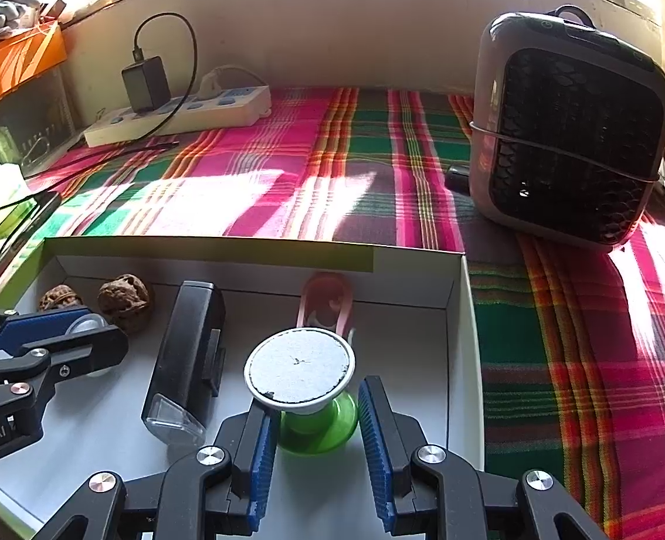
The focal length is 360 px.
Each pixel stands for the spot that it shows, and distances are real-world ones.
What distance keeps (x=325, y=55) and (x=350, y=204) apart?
0.301 meters

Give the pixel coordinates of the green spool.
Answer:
(317,422)

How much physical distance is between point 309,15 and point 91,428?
47.7 centimetres

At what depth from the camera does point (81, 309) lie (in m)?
0.150

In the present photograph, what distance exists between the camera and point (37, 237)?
9.56 inches

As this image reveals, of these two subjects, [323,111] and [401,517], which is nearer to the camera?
[401,517]

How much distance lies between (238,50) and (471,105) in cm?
31.1

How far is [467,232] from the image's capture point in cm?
20.8

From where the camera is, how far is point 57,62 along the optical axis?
1.193 ft

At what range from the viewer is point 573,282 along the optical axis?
175mm

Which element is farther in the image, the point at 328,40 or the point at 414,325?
the point at 328,40

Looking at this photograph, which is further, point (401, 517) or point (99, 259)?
point (99, 259)

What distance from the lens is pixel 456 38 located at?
1.202ft

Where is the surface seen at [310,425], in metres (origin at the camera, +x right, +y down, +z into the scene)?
(-0.007, 0.050, 0.110)

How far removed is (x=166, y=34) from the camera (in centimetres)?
39.6

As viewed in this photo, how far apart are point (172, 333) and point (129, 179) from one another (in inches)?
9.34

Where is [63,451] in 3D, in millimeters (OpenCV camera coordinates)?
(-122, 80, 114)

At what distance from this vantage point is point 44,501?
95 mm
